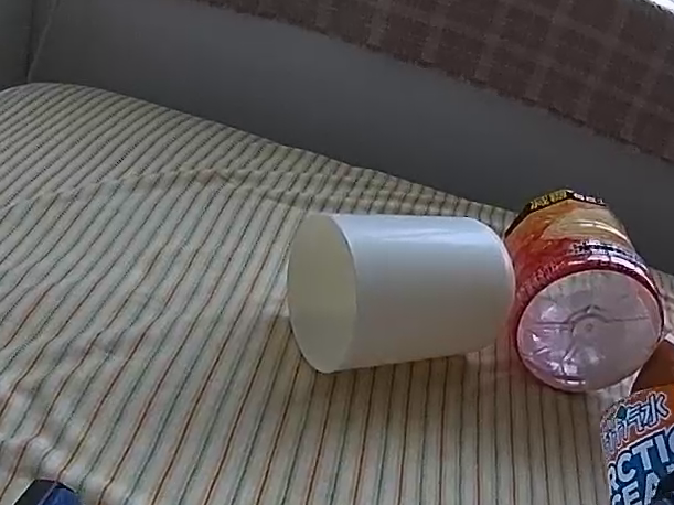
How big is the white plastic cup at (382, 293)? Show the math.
Real size: about 11.1 cm
Endpoints: (288, 293), (512, 293)
Apparent size = 512 - 288 = 224 px
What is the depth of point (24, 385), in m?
0.264
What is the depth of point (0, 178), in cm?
37.1
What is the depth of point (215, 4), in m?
0.546
